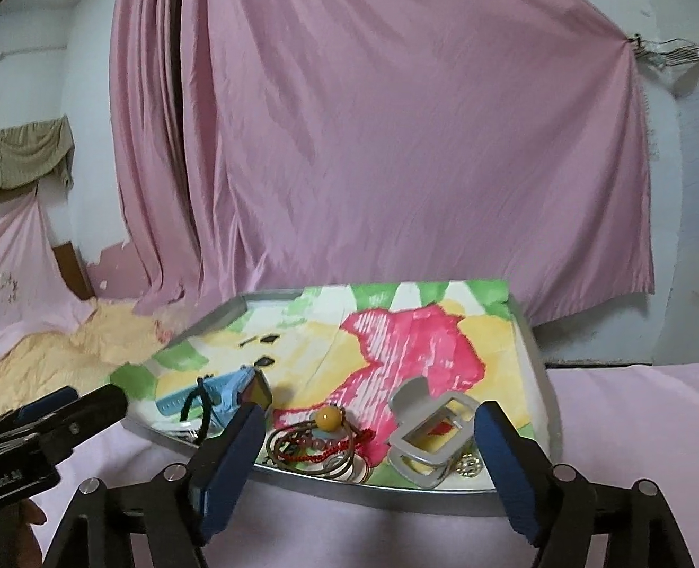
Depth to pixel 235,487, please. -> roughly 7.7 centimeters
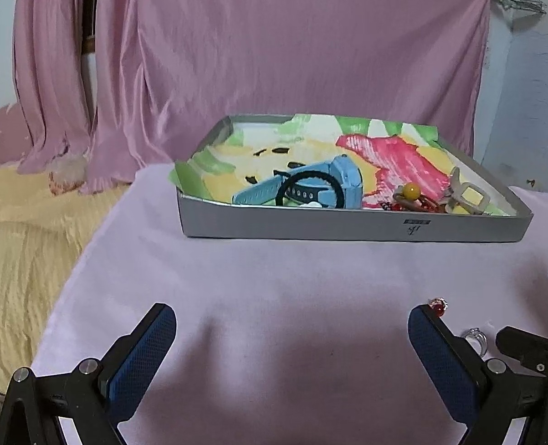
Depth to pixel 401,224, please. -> roughly 19.7 centimeters
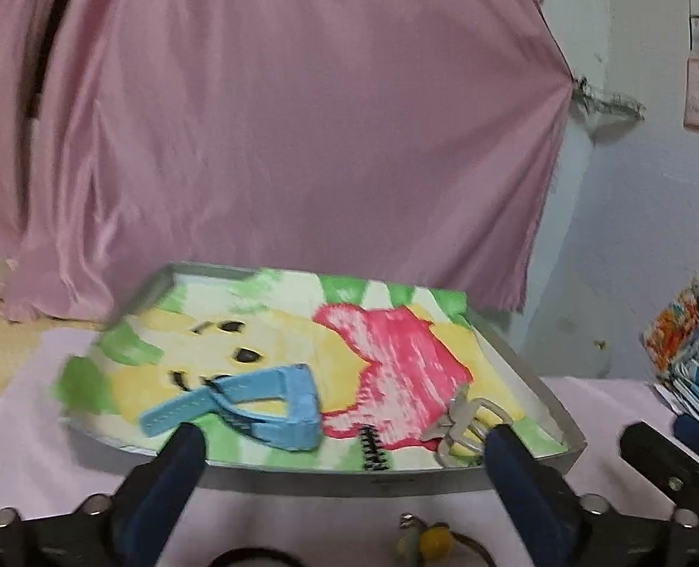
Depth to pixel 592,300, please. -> roughly 113.0 centimeters
